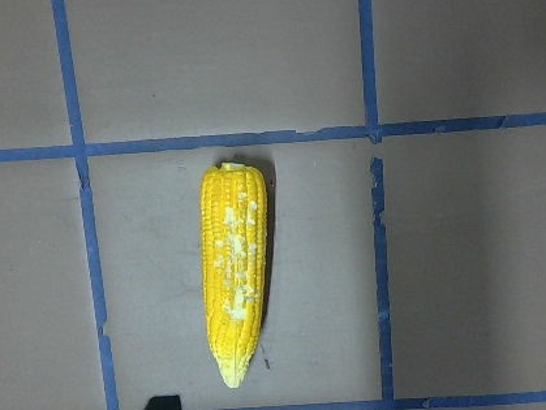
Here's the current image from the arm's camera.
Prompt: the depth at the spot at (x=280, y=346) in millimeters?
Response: 520 mm

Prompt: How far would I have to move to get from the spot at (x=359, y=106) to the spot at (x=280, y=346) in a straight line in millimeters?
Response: 214 mm

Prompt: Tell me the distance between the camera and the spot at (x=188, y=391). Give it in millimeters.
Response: 535 mm

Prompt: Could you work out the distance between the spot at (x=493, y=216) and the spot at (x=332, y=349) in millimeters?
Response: 175 mm

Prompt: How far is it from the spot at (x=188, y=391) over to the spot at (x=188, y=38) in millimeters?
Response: 298 mm

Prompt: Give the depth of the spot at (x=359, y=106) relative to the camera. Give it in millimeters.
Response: 475 mm

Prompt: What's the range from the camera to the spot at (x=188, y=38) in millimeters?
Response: 476 mm

